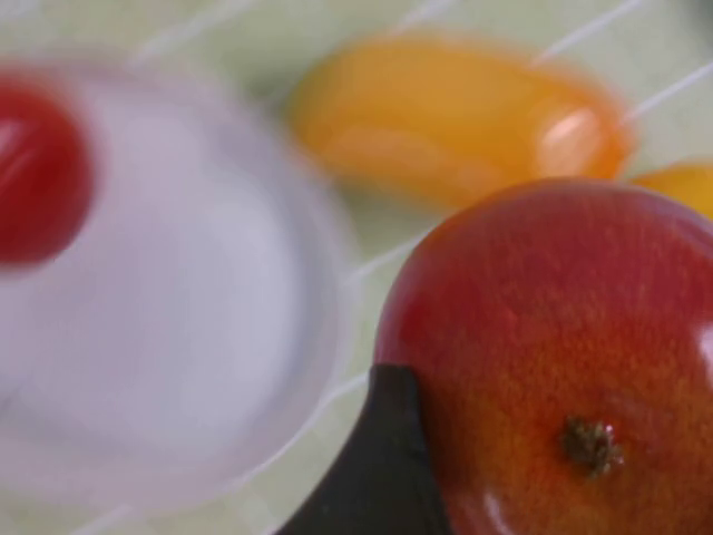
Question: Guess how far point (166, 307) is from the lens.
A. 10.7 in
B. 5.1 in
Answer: A.

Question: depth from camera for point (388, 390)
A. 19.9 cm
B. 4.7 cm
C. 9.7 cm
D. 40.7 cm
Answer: C.

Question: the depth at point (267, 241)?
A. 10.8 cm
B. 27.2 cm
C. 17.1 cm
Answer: B.

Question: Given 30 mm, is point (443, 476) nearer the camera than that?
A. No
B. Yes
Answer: A.

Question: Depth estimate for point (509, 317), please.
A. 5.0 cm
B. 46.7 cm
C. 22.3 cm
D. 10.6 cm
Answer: D.

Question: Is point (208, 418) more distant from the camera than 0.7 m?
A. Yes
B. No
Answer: B.

